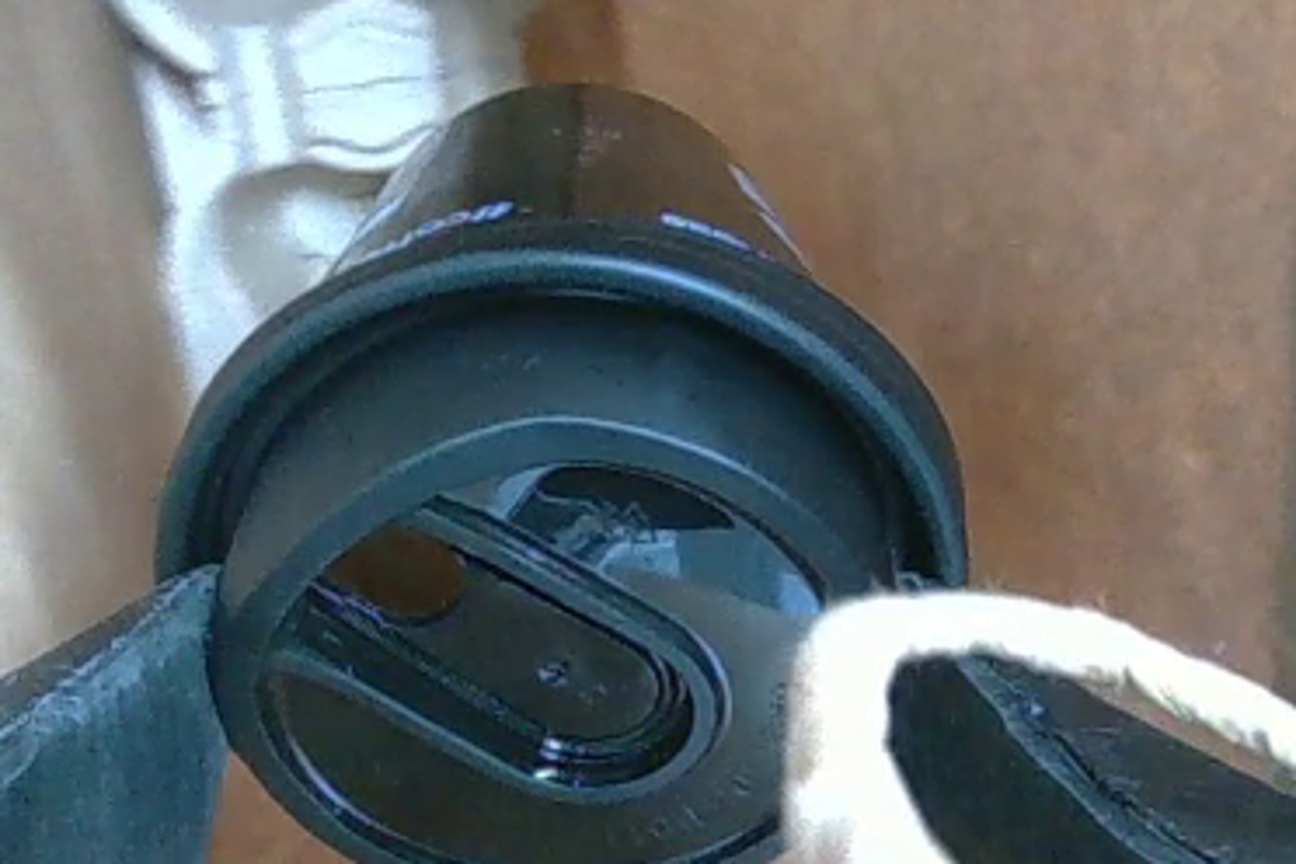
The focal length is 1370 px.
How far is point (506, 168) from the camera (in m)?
0.158
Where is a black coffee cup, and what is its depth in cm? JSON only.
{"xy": [531, 489], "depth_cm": 13.2}
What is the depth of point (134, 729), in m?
0.118
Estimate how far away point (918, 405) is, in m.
0.138
